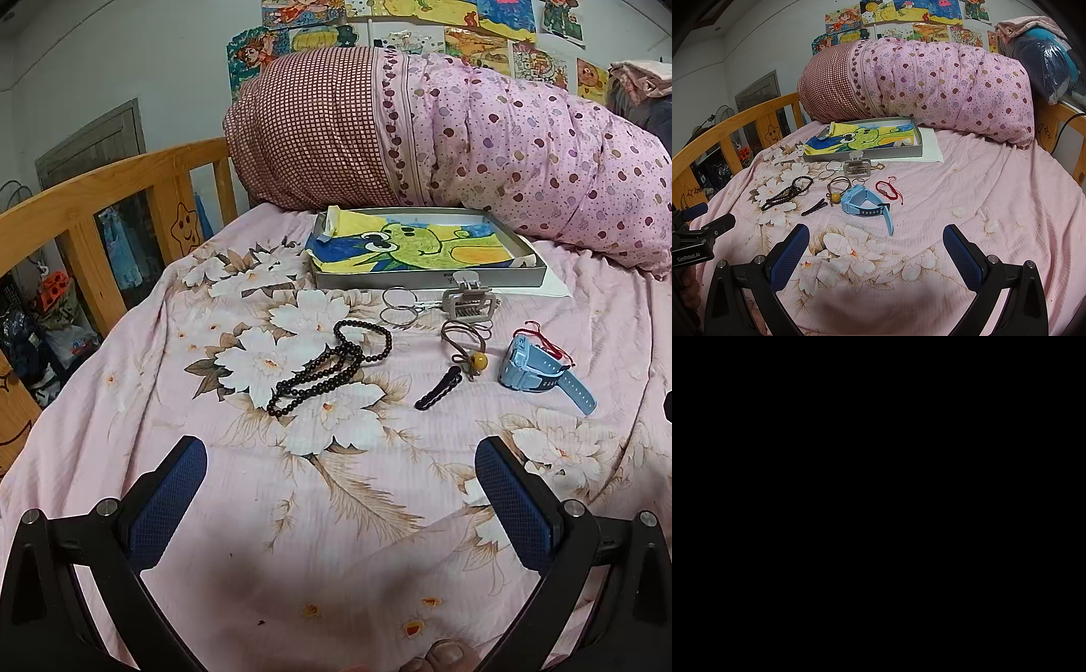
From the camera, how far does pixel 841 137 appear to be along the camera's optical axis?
0.57 metres

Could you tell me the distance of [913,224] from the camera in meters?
0.24

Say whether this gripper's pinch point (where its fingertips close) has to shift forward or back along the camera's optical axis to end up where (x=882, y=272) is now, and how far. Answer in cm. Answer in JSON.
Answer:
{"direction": "forward", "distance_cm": 5.1}

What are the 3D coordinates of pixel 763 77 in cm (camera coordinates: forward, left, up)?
(109.3, 119.1, 107.5)

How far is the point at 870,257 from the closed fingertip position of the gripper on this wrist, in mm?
103

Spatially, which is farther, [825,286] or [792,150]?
[792,150]

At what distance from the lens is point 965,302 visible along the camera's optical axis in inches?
4.87

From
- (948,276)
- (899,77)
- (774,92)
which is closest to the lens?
(948,276)

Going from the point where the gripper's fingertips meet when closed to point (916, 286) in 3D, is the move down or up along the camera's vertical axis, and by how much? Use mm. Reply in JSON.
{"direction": "down", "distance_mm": 93}

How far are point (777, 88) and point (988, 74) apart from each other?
1.67 metres

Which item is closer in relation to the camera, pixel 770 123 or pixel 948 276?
pixel 948 276

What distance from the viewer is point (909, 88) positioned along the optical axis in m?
0.47

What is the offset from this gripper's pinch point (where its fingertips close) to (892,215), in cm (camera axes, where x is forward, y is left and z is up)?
(13.0, -2.6, -2.3)

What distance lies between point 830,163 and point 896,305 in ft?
1.23

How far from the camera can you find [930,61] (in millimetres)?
397

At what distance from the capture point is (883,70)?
462 mm

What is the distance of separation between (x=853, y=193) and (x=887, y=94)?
1.424ft

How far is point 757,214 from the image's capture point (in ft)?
0.95

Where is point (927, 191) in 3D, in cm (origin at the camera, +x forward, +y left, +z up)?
(29.7, -9.8, -2.2)

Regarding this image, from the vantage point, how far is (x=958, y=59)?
1.232ft

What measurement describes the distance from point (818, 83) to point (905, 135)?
1.425 feet

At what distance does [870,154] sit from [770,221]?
0.29 meters

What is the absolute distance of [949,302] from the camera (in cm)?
13.0

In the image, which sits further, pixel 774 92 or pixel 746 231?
pixel 774 92

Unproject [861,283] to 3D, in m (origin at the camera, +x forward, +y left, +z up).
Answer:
(0.169, 0.018, -0.131)

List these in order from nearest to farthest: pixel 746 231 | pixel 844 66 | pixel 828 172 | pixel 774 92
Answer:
1. pixel 746 231
2. pixel 828 172
3. pixel 844 66
4. pixel 774 92

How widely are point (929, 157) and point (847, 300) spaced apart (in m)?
0.37
